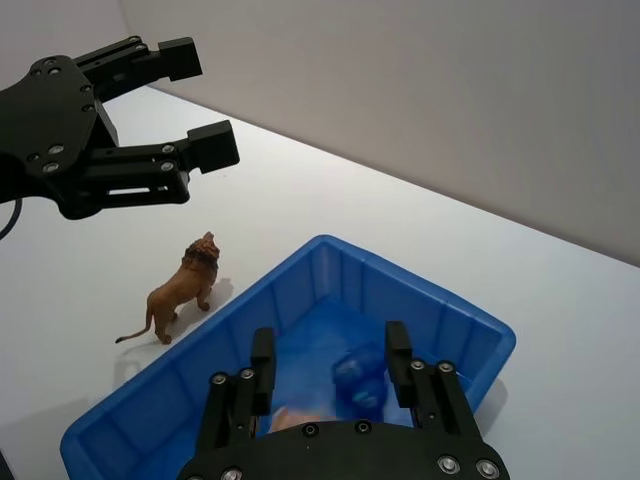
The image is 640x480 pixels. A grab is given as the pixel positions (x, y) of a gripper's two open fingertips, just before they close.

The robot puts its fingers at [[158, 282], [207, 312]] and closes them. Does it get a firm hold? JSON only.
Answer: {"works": true}

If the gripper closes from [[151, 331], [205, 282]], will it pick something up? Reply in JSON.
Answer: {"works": false, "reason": "finger_hits_object"}

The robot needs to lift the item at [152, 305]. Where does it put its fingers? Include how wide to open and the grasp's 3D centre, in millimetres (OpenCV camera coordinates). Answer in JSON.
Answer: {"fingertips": [[135, 309], [232, 270]], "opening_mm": 90, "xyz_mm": [-121, 45, 360]}

